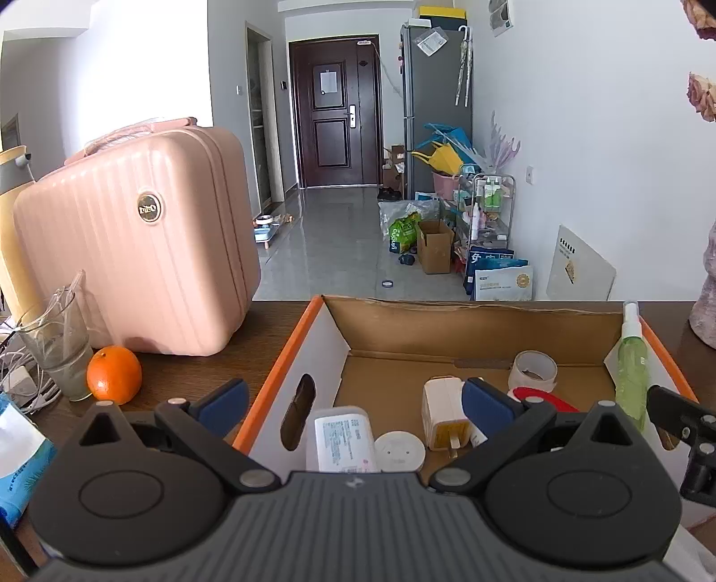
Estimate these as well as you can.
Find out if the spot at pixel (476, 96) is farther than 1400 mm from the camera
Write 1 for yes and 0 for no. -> 1
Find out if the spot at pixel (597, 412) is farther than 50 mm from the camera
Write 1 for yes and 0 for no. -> 1
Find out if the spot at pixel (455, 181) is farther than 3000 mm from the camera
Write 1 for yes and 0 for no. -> 0
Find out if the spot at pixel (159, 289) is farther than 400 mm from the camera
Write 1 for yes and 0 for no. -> 0
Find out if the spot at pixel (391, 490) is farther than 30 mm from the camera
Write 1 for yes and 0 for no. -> 1
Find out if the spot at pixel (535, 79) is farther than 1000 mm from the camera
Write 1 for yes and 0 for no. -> 1
